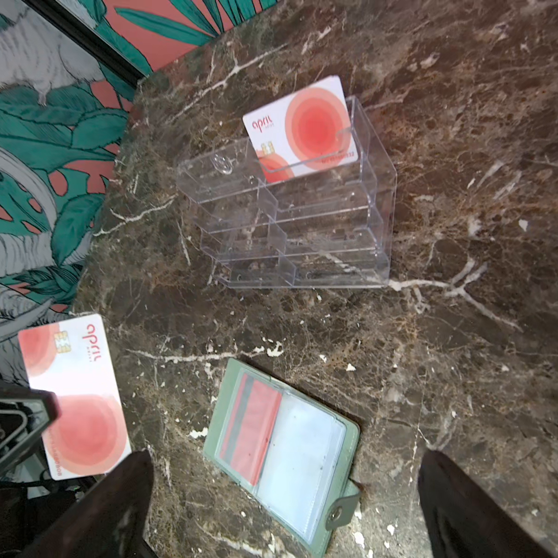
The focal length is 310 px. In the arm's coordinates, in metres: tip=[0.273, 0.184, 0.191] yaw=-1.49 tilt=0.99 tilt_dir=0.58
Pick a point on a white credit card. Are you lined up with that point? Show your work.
White credit card: at (300, 129)
Where the gripper would land, going straight down: (422, 434)
Gap right in the image ≈ -0.033 m
Gap up in the image ≈ 0.207 m
Image right, in the arm's axes = (cos(yaw), sin(yaw)) = (cos(-1.49), sin(-1.49)) = (0.081, -0.997)
Image up, in the arm's axes = (-sin(yaw), cos(yaw)) = (0.997, 0.081)
Move = gap right × image right + gap up × image up = -0.033 × (0.081, -0.997) + 0.207 × (0.997, 0.081) = (0.204, 0.050) m
Goal = tip + move = (0.273, 0.184) + (0.204, 0.050) = (0.477, 0.234) m
Distance to move = √(0.204² + 0.050²) = 0.210 m
Lined up (within 0.02 m)? 0.210 ≥ 0.02, so no
